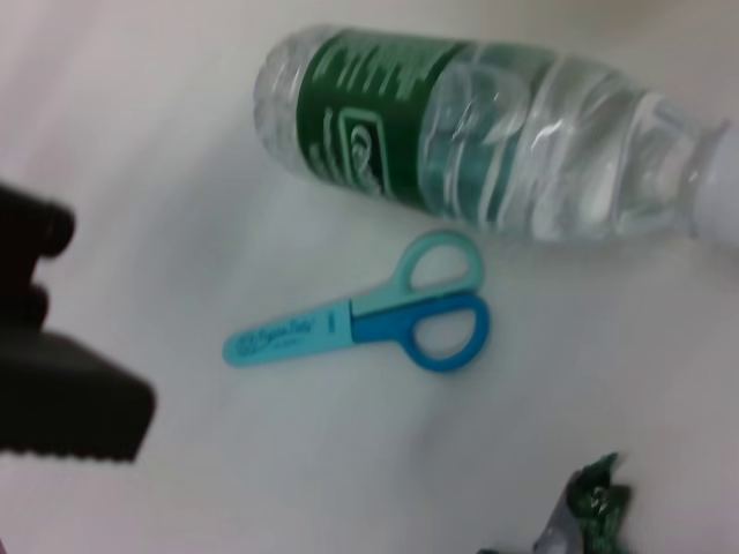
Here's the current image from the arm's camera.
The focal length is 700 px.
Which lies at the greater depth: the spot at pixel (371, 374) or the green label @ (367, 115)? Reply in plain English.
The spot at pixel (371, 374) is farther.

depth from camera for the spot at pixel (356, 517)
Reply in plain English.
Looks like 0.253 m.

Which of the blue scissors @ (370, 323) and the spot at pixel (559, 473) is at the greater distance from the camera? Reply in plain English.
the blue scissors @ (370, 323)

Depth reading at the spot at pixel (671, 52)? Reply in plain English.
It's 0.237 m away.

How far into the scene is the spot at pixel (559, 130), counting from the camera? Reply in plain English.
Somewhere near 0.192 m.

